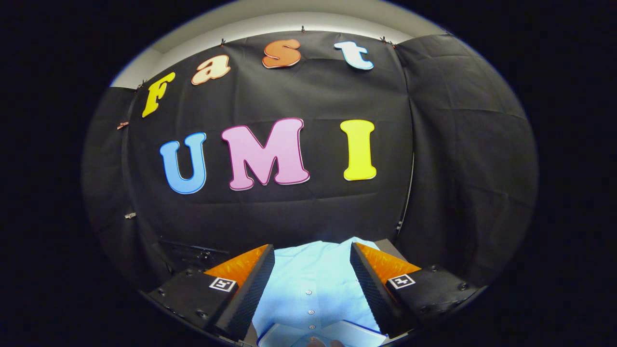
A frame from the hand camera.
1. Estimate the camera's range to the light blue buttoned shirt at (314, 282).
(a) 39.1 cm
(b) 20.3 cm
b
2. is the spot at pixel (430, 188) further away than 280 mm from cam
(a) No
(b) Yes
b
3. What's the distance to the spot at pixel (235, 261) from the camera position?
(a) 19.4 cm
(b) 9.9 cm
b
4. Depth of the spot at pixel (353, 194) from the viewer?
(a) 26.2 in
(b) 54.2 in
a
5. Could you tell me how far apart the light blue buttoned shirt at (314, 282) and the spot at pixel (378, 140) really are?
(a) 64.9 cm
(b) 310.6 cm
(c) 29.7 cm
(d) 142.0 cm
a
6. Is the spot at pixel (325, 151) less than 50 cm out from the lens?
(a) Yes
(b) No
b
